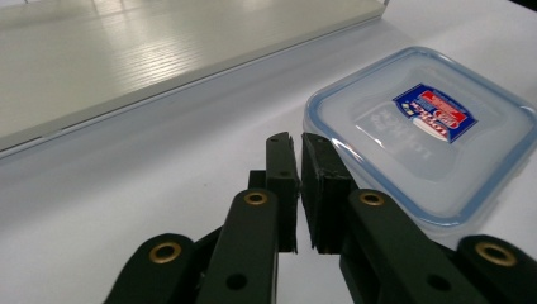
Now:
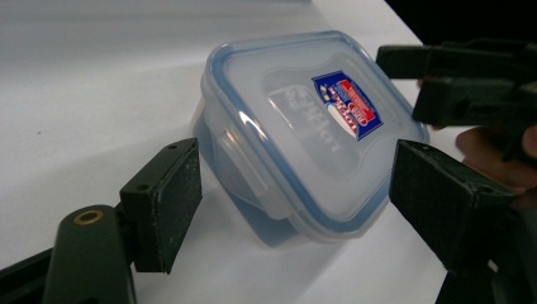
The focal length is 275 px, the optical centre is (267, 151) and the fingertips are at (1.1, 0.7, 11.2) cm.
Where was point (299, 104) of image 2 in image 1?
[385, 125]
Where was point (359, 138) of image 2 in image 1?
[451, 141]
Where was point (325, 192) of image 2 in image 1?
[425, 194]
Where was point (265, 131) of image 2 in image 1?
[360, 153]
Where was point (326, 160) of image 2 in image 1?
[420, 167]
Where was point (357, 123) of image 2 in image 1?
[447, 127]
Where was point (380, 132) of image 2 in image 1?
[475, 130]
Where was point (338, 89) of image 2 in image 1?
[421, 101]
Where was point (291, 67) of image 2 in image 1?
[372, 95]
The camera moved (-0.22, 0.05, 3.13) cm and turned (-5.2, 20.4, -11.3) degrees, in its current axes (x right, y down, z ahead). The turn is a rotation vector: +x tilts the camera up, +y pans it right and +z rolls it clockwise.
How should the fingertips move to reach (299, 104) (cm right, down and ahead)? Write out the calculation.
Match in image 1: (385, 125)
Lens distortion: small
Without the rotation = (385, 125) rotated by (5.2, -20.4, 11.3) degrees = (287, 115)
Shift in x = 287 - 299 = -12 px
Pixels from centre = 287 - 267 = 20 px
Depth = (focal length · move right - pixels from centre · move ahead) / shift = (275 · (-0.22) - 20 · 3.13) / (-12) = (-60.5 - 62.6) / (-12) = -123.1 / (-12) = 10.3 cm
Right of the camera = (x - centre x) · depth / focal length = (299 - 267) · 10.3 / 275 = 1.2 cm
Down from the camera = (y - centre y) · depth / focal length = (104 - 151) · 10.3 / 275 = -1.8 cm
From the fingertips = (right, down, depth) - fingertips = (1.2, -1.8, 10.3) - (1.1, 0.7, 11.2) = (0.1, -2.5, -0.9) cm
Between the fingers? no
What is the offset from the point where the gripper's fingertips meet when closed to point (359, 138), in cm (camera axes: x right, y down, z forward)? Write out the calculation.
Match in image 1: (451, 141)
Lens distortion: small, but there's too little parallax to triangulate reliably
Depth by eye ≈ 11.9 cm
Right of the camera = (x - centre x) · depth / focal length = (359 - 267) · 11.9 / 275 = 4.0 cm
Down from the camera = (y - centre y) · depth / focal length = (138 - 151) · 11.9 / 275 = -0.6 cm
From the fingertips = (right, down, depth) - fingertips = (4.0, -0.6, 11.9) - (1.1, 0.7, 11.2) = (2.9, -1.3, 0.7) cm
Between the fingers? maybe
